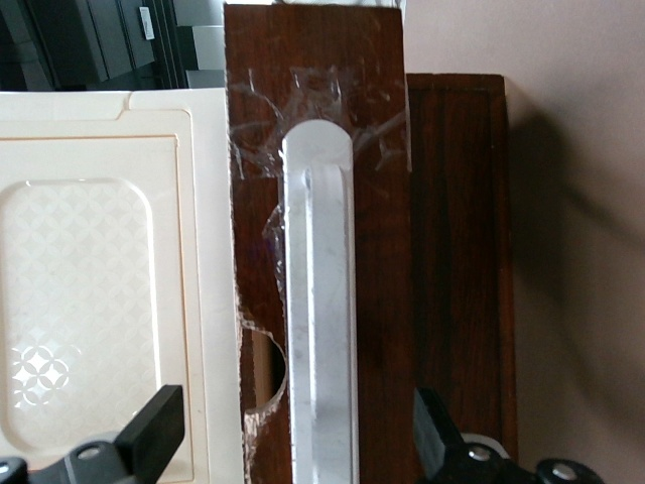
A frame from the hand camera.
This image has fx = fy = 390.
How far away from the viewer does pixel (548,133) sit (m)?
0.246
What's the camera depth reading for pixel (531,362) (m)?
0.282
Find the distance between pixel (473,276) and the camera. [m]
0.297
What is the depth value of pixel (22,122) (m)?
0.285
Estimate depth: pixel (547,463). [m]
0.098
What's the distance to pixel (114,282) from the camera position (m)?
0.296
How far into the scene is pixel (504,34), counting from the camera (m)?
0.290
